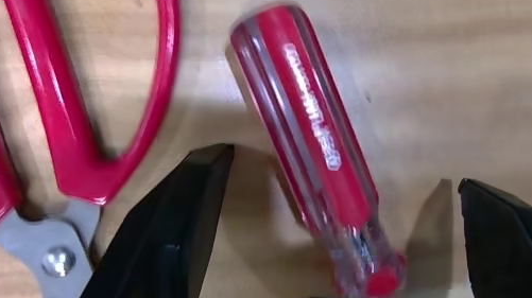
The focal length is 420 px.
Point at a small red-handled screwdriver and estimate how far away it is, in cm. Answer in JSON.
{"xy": [282, 63], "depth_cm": 10.7}
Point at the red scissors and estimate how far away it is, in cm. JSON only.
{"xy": [52, 246], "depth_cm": 11.6}
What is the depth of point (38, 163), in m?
0.118
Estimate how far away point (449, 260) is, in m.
0.137
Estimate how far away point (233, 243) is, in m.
0.128
